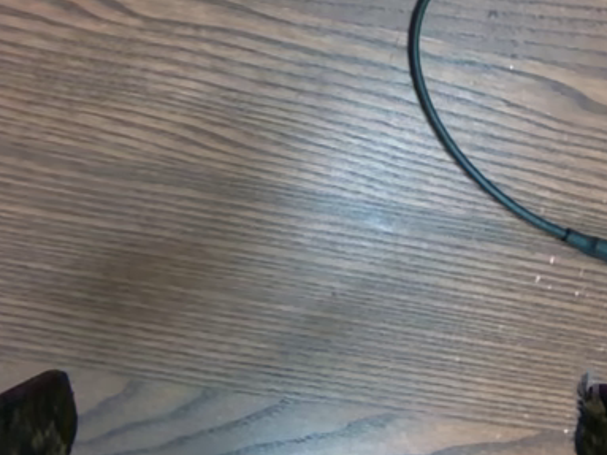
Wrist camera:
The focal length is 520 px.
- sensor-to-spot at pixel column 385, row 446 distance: 22.7 cm
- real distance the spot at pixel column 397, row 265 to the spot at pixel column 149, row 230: 10.6 cm
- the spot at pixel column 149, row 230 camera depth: 21.8 cm
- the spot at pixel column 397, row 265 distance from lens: 22.3 cm
